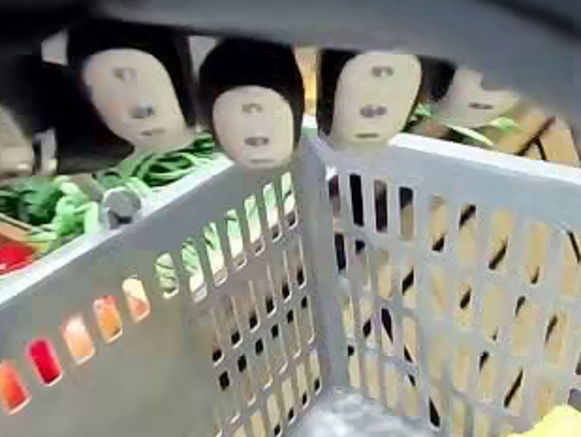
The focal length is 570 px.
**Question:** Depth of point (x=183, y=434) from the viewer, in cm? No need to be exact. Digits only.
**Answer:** 27

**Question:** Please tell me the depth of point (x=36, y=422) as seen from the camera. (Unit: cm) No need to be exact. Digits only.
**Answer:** 21

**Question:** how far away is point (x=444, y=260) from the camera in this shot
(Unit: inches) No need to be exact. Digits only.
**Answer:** 10

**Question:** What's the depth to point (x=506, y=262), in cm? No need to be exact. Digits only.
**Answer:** 25

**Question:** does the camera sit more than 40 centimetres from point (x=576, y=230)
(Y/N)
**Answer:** N

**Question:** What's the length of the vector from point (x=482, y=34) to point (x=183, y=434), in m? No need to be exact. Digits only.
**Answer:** 0.25

